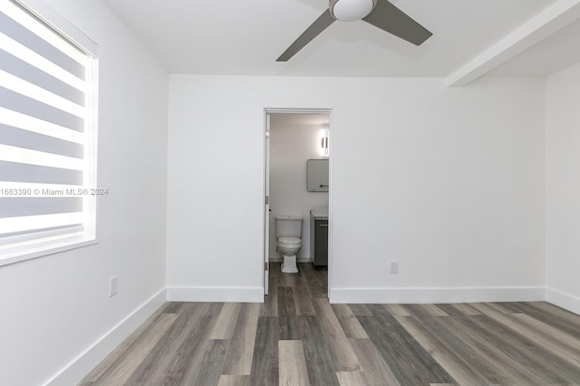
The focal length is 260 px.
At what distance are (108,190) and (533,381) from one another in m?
2.81

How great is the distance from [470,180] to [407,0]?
74.3 inches

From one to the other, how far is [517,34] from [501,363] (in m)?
2.24

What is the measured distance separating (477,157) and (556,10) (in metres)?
1.35

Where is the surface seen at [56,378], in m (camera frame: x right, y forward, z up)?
(-1.16, 1.30, -0.92)

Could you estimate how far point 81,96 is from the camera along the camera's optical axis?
153cm

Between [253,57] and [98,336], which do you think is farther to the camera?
[253,57]

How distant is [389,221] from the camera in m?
2.70

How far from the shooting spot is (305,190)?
442cm

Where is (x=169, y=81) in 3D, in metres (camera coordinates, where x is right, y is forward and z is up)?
(-1.22, 2.63, 1.12)

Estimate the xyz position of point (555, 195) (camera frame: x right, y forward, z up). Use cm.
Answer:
(265, 265, -2)

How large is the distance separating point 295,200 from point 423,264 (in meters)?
2.22

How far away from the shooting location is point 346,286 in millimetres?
2675

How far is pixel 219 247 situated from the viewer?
8.69ft

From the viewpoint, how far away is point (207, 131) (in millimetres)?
2648

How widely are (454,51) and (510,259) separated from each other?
212 centimetres

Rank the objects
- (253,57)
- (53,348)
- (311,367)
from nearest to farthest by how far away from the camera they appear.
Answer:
(53,348)
(311,367)
(253,57)

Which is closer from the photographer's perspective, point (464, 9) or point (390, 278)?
point (464, 9)

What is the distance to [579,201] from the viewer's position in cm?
246

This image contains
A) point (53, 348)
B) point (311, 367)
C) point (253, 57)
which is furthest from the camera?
point (253, 57)

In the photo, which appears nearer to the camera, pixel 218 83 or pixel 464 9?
pixel 464 9

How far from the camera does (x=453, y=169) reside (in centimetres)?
270

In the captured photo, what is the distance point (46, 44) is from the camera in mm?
1298
